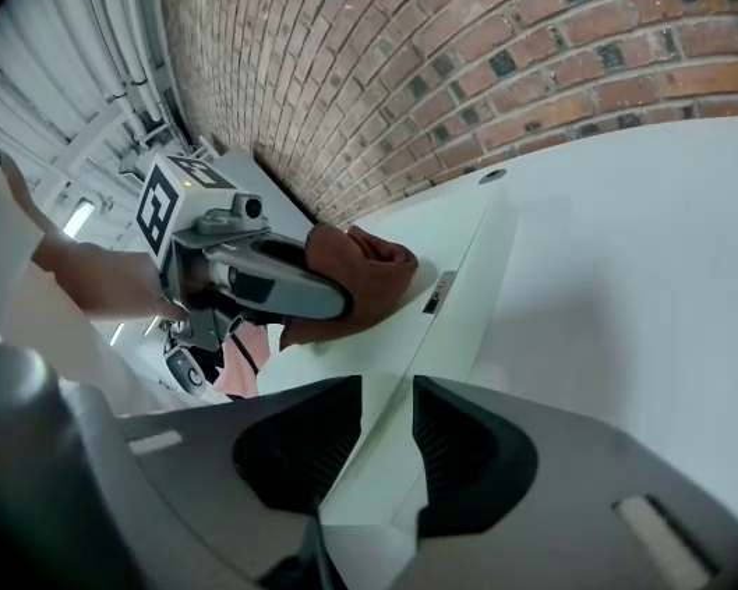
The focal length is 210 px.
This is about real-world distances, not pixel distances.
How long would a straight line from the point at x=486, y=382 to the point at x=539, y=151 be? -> approx. 420mm
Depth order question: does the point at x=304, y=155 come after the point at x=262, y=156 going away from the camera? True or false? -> false
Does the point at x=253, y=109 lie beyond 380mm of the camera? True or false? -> true
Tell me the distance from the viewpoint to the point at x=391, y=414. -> approx. 123mm
